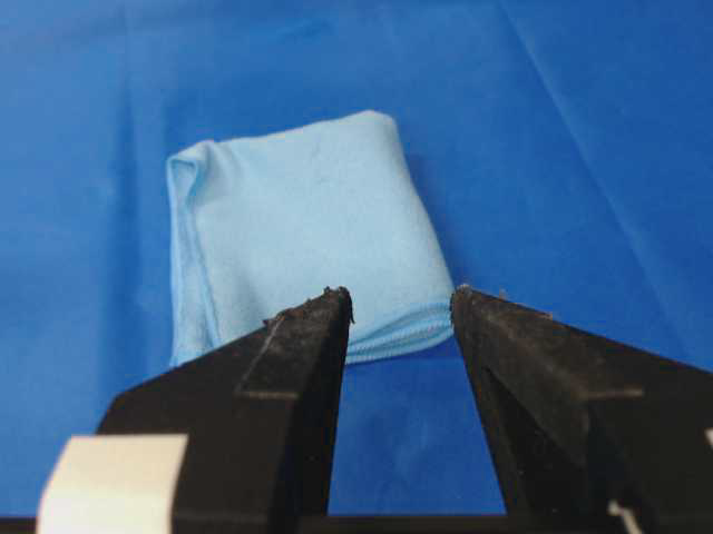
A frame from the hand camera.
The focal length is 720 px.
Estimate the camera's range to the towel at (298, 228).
I'd say 0.389 m.

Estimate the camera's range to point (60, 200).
I'd say 0.424 m.

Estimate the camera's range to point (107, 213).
I'd say 0.418 m.

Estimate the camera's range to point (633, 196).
I'd say 0.421 m.

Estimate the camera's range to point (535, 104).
I'd say 0.472 m.

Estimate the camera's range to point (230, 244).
I'd say 0.385 m.

